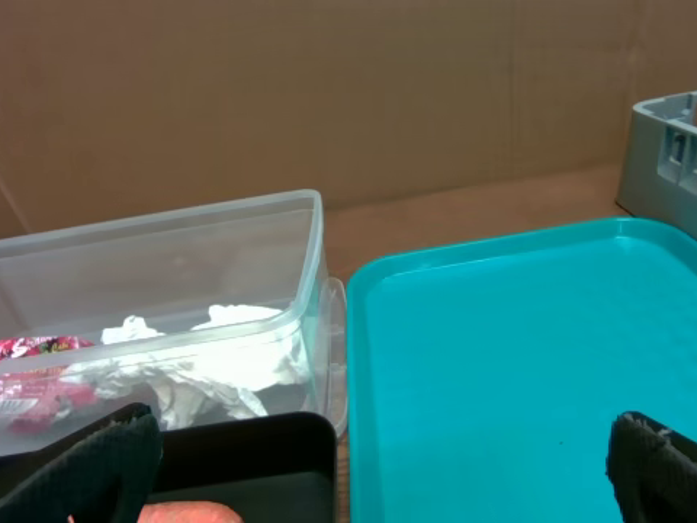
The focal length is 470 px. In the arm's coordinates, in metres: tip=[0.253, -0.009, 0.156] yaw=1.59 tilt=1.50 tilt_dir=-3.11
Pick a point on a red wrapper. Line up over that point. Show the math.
Red wrapper: at (28, 397)
Where the gripper would land: below the image
Offset right in the image ~ -0.263 m
Offset up in the image ~ 0.161 m
Image right, in the arm's axes = (cos(yaw), sin(yaw)) = (cos(1.59), sin(1.59)) = (-0.019, 1.000)
Image up, in the arm's axes = (-sin(yaw), cos(yaw)) = (-1.000, -0.019)
Move = offset right * image right + offset up * image up = -0.263 * (-0.019, 1.000) + 0.161 * (-1.000, -0.019) = (-0.156, -0.266) m
New position = tip + move = (0.253, -0.009) + (-0.156, -0.266) = (0.097, -0.275) m
Length of the move = sqrt((-0.156)**2 + (-0.266)**2) = 0.308 m
Lined up before the move (within 0.02 m)? 0.308 >= 0.02, so no
